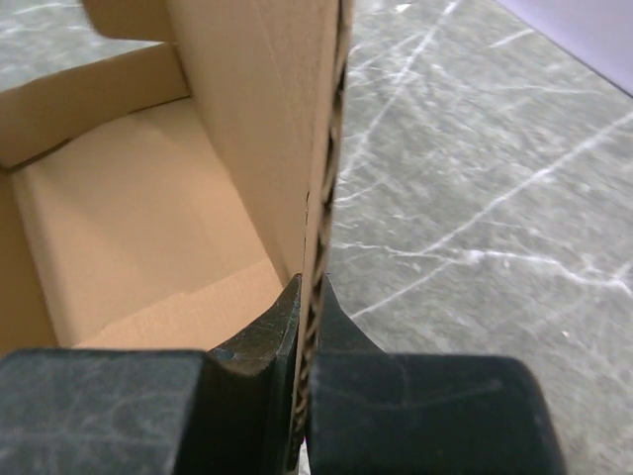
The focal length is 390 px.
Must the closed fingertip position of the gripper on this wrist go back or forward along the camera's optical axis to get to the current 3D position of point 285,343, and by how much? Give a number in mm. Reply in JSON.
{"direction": "back", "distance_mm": 67}

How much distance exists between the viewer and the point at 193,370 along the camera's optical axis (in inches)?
1.30

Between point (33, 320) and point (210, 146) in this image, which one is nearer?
point (33, 320)

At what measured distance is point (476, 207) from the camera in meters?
0.369

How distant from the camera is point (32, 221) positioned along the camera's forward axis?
331mm

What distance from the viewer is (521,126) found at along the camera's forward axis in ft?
1.318

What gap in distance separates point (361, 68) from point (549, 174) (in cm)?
22.0

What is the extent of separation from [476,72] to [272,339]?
42.7 centimetres

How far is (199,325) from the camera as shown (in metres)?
0.308

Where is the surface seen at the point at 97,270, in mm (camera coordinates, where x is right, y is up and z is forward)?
(-188, -29, 320)

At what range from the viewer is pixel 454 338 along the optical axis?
33.0cm

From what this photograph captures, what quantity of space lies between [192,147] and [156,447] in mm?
368

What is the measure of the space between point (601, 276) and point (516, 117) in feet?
0.583

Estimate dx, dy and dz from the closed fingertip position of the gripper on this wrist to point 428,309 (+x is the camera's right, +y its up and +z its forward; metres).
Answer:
(0.096, -0.045, 0.187)

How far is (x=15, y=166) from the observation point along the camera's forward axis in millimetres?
346

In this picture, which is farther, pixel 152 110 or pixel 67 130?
pixel 152 110

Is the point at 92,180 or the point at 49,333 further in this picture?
the point at 92,180

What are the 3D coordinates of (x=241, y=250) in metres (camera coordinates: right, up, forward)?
(-0.070, -0.013, 0.334)

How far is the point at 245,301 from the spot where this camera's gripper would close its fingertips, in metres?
0.180

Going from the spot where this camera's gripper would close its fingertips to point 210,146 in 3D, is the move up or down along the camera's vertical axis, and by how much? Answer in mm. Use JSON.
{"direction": "up", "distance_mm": 102}

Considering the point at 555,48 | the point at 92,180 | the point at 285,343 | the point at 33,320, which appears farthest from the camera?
the point at 555,48

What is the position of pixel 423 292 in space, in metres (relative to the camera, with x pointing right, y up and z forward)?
(0.087, -0.050, 0.340)

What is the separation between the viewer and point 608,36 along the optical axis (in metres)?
0.415

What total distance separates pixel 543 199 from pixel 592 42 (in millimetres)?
206

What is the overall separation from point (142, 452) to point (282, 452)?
2.00 inches

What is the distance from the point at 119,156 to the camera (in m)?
0.356

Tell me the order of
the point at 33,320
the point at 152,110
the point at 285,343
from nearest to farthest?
the point at 285,343
the point at 33,320
the point at 152,110
